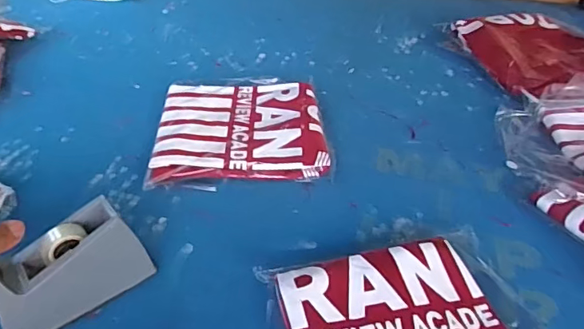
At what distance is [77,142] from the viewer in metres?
0.661

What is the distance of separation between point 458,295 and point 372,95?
0.398m

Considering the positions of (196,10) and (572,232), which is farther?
(196,10)

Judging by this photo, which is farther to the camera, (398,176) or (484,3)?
(484,3)

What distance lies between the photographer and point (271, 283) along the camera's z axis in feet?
1.550

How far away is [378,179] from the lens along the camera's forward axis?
62.8cm

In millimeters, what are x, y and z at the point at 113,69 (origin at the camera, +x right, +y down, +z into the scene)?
(-319, -171, 817)

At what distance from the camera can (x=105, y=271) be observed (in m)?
0.447

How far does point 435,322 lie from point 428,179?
228 millimetres

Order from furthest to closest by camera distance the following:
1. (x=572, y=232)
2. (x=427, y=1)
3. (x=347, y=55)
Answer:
(x=427, y=1) → (x=347, y=55) → (x=572, y=232)

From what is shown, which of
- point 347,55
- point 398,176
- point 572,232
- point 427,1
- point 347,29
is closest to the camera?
point 572,232

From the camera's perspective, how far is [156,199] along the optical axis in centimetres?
57.8

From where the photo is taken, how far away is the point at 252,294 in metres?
0.482

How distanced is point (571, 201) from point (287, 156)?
0.334 m

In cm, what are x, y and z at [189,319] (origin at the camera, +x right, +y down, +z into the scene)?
(-9.9, 14.9, 45.9)

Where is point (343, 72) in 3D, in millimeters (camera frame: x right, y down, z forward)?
(91, -167, 845)

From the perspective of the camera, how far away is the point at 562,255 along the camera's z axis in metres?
0.542

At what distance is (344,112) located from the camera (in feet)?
2.443

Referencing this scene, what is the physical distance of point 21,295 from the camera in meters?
0.399

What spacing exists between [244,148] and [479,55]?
50.5 centimetres

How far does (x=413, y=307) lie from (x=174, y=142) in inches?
13.94

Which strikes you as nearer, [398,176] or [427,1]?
[398,176]

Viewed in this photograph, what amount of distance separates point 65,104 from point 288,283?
1.606 feet
